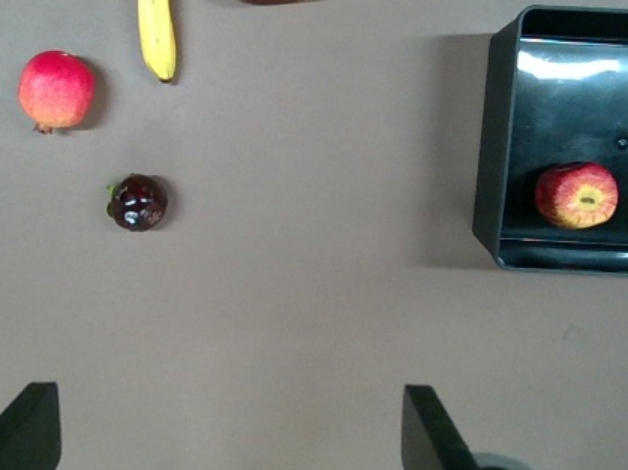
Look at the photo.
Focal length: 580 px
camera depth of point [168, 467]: 706 mm.
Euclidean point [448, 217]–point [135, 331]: 379 mm.
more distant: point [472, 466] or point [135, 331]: Point [135, 331].
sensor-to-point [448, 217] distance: 654 mm.
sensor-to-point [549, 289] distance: 675 mm.
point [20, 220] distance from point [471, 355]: 537 mm.
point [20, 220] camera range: 637 mm.
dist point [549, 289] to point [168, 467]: 491 mm.
